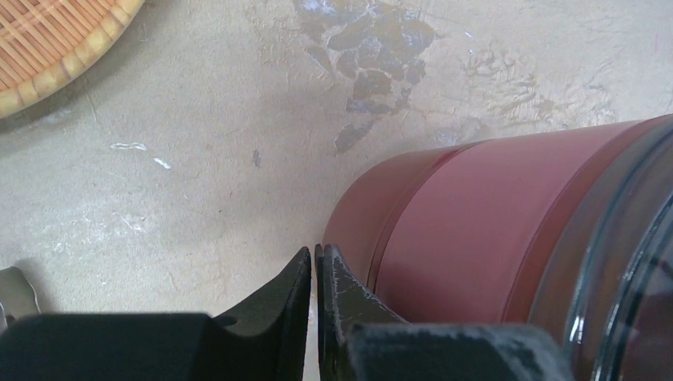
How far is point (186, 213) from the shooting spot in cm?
20.7

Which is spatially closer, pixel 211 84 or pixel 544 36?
pixel 211 84

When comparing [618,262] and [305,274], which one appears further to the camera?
[305,274]

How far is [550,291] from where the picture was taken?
90 mm

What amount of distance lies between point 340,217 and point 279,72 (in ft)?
0.326

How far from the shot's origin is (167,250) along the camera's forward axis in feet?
0.672

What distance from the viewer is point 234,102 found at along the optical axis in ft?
0.701

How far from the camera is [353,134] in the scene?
24.0 centimetres

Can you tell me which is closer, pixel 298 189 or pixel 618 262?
pixel 618 262

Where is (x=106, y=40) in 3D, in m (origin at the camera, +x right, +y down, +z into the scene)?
(-0.111, -0.072, 0.169)

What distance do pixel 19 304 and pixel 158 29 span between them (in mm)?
160

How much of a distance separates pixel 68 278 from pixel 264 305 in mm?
168

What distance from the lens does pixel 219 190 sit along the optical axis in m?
0.213

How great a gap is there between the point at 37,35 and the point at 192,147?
0.282ft

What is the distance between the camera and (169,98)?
0.663ft

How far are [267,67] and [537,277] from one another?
187mm

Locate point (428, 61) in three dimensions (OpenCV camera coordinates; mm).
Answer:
(67, -95, 257)

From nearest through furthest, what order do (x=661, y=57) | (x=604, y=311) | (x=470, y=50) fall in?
(x=604, y=311), (x=470, y=50), (x=661, y=57)

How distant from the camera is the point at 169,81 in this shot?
7.94 inches

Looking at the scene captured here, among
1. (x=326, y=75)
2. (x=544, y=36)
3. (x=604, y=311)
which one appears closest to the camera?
(x=604, y=311)

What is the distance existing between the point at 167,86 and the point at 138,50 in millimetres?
24

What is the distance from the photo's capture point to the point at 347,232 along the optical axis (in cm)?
20.4

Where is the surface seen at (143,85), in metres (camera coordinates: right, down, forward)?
(-0.109, -0.059, 0.197)
